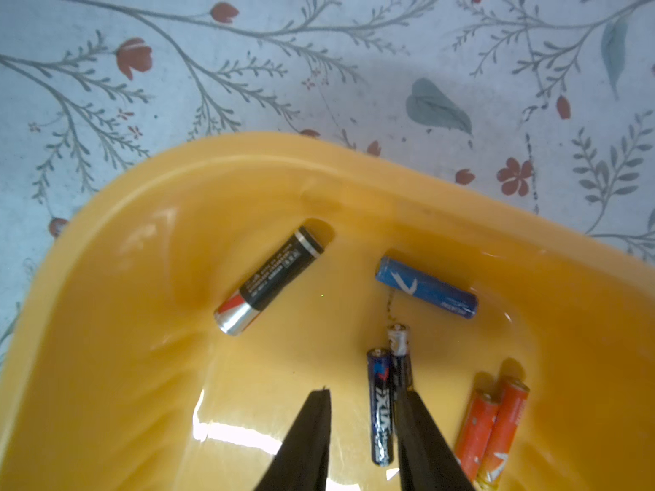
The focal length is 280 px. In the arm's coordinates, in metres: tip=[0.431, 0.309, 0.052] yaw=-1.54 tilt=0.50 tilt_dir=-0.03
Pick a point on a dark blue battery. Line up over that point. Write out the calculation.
Dark blue battery: at (380, 406)
Spot straight below the gripper: (362, 372)
Error right in the picture ≈ 0.008 m
Error up in the picture ≈ -0.009 m
Picture right, in the arm's axes = (cos(yaw), sin(yaw)) = (cos(-1.54), sin(-1.54)) = (0.031, -1.000)
Picture up, in the arm's axes = (-sin(yaw), cos(yaw)) = (1.000, 0.031)
Move = error right × picture right + error up × picture up = 0.008 × (0.031, -1.000) + (-0.009) × (1.000, 0.031) = (-0.009, -0.008) m
New position = tip + move = (0.431, 0.309) + (-0.009, -0.008) = (0.422, 0.301) m
Length of the move = √((-0.009)² + (-0.008)²) = 0.012 m
Lined up already (within 0.02 m)? 0.012 < 0.02, so yes
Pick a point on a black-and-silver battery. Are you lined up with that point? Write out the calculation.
Black-and-silver battery: at (268, 280)
Spot straight below the gripper: (362, 372)
Error right in the picture ≈ -0.038 m
Error up in the picture ≈ 0.038 m
Picture right, in the arm's axes = (cos(yaw), sin(yaw)) = (cos(-1.54), sin(-1.54)) = (0.031, -1.000)
Picture up, in the arm's axes = (-sin(yaw), cos(yaw)) = (1.000, 0.031)
Move = error right × picture right + error up × picture up = -0.038 × (0.031, -1.000) + 0.038 × (1.000, 0.031) = (0.037, 0.039) m
New position = tip + move = (0.431, 0.309) + (0.037, 0.039) = (0.468, 0.348) m
Length of the move = √(0.037² + 0.039²) = 0.054 m
Lined up (within 0.02 m)? 0.054 ≥ 0.02, so no
